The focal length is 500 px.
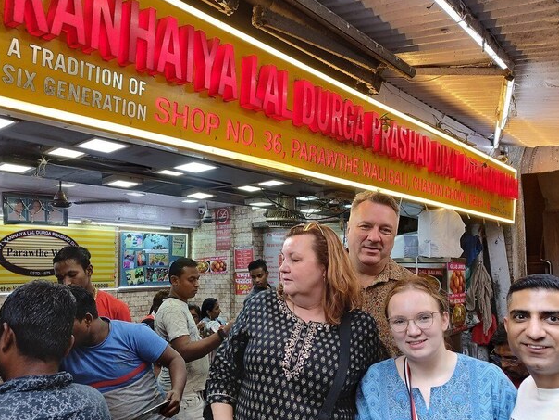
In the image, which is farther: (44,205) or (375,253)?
(44,205)

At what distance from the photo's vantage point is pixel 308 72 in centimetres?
426

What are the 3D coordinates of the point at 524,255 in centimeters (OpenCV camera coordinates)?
(378, 71, 794)

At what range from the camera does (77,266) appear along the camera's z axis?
374 centimetres

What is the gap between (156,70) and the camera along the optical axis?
9.71 feet

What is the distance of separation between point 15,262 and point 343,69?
585 centimetres

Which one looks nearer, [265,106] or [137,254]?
[265,106]

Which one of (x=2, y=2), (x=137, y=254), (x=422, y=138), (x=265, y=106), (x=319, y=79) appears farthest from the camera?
(x=137, y=254)

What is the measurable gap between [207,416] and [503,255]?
4.98 m

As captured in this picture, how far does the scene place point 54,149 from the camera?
3244 millimetres

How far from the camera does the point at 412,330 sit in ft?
6.50

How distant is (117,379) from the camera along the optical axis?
2.94 meters

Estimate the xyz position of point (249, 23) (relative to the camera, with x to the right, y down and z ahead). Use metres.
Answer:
(-0.25, -1.50, 4.08)

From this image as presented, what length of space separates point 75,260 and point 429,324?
9.11 feet

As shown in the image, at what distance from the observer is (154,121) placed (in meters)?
2.97

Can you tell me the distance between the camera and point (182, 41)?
10.3 ft

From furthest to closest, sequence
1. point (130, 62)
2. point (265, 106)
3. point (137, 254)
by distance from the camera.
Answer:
point (137, 254) → point (265, 106) → point (130, 62)

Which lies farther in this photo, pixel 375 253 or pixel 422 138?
pixel 422 138

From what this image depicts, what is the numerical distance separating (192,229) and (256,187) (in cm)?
594

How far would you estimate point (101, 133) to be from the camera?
2739 millimetres

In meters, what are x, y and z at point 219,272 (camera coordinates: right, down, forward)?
(-1.22, 1.27, 10.09)

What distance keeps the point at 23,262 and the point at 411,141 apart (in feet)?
19.7

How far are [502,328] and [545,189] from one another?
3.84 meters
